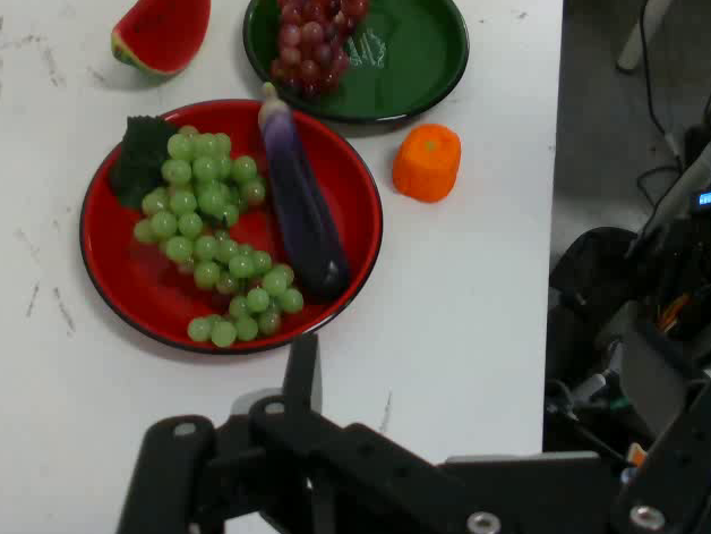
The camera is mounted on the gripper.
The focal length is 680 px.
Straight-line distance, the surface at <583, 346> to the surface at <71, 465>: eighty centimetres.
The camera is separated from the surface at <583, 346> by one hundred seven centimetres.
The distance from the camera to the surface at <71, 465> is fifty centimetres.
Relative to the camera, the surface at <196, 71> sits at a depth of sixty-eight centimetres.
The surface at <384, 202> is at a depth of sixty-two centimetres.
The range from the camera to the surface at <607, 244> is one hundred fourteen centimetres.
